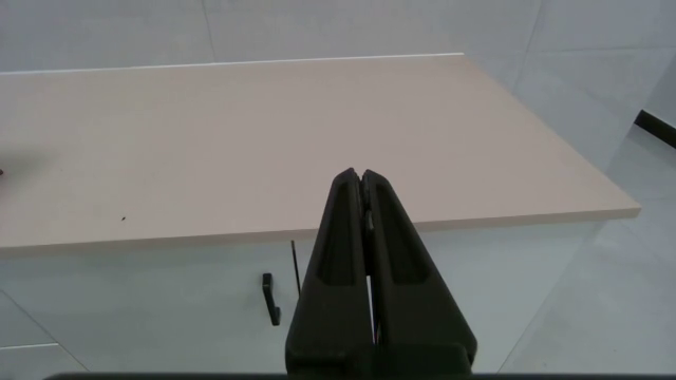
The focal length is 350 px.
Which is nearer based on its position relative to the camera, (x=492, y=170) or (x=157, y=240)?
(x=157, y=240)

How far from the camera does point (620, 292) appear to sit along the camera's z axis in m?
1.167

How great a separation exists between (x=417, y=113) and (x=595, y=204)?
0.305 m

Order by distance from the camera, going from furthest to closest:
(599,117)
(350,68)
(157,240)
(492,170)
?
(599,117) → (350,68) → (492,170) → (157,240)

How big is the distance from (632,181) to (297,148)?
175.7 centimetres

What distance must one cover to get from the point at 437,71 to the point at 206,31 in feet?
1.837

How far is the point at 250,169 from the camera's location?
0.489 meters

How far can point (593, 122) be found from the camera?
111.7cm

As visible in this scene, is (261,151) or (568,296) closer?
(261,151)

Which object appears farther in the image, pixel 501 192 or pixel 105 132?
pixel 105 132

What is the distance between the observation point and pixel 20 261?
1.352ft

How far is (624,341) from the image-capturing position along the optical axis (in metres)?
1.051

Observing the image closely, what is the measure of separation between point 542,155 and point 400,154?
0.216m

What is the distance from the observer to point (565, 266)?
50.5 cm

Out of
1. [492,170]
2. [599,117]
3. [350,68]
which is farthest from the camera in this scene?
[599,117]

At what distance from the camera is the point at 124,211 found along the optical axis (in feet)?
1.394

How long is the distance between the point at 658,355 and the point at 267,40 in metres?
1.447

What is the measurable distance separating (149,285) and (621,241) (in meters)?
1.613

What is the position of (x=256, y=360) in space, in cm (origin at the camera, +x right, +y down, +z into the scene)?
(-14.6, 30.7, 62.7)

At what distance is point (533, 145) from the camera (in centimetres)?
53.8

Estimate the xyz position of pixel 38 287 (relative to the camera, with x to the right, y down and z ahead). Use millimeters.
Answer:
(-394, 125, 451)

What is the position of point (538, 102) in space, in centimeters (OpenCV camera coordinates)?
(61.9, -27.6, 103.6)

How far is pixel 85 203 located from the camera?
1.440ft
